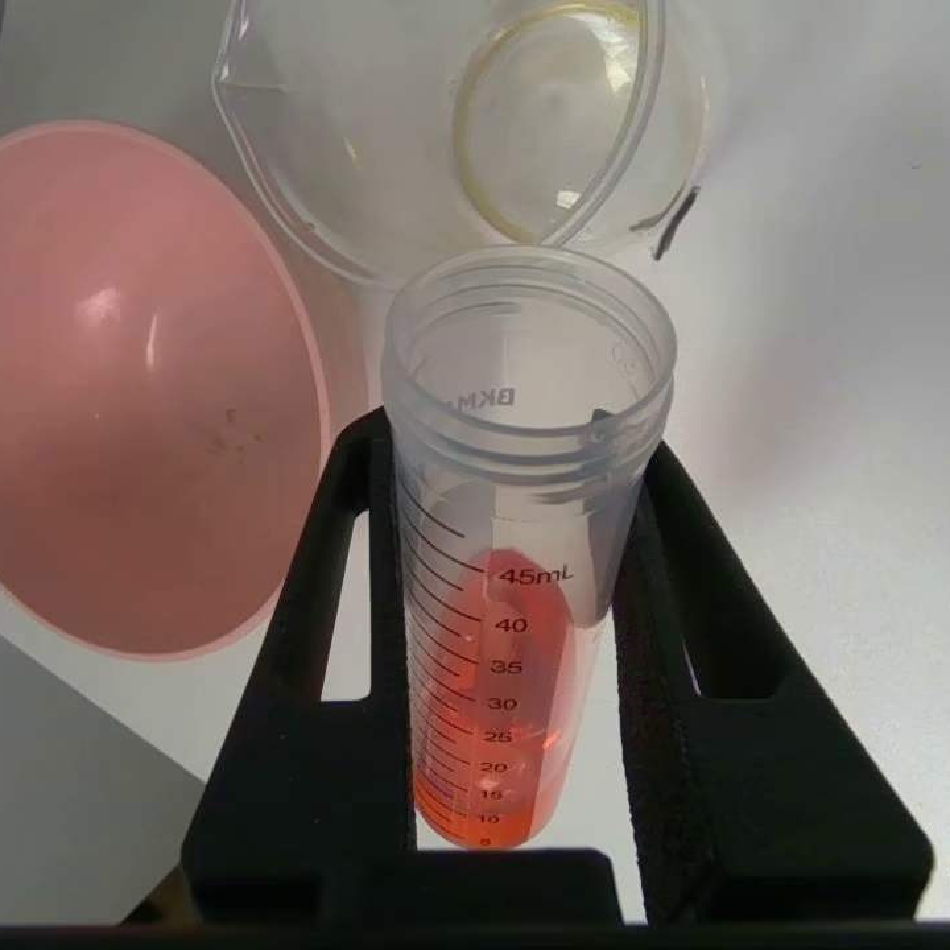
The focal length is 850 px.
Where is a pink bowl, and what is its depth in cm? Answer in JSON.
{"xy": [123, 413], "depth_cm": 30.2}
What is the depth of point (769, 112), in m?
0.22
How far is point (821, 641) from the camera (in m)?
0.25
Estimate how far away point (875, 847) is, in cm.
6.4
